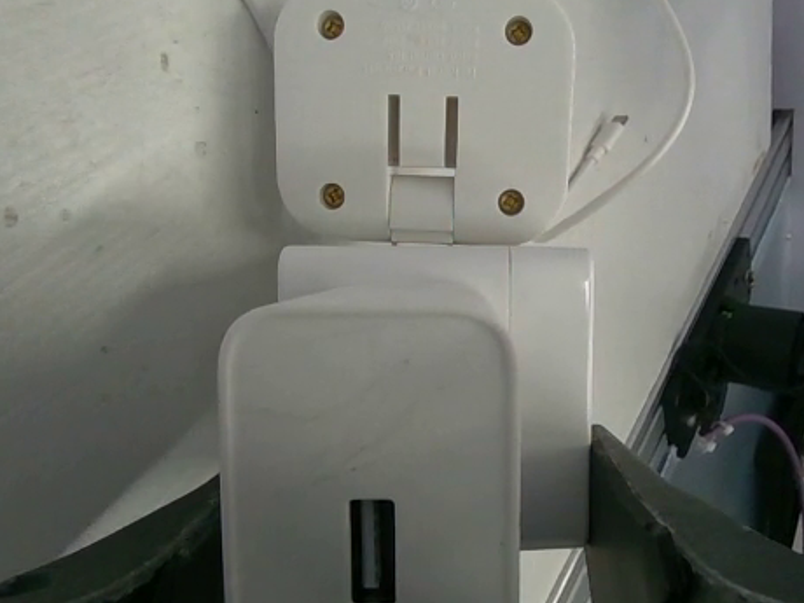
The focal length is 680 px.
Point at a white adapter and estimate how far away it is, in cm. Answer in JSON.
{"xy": [423, 107], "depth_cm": 14.2}
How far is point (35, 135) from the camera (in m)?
0.121
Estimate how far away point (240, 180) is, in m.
0.158
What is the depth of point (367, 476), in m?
0.078
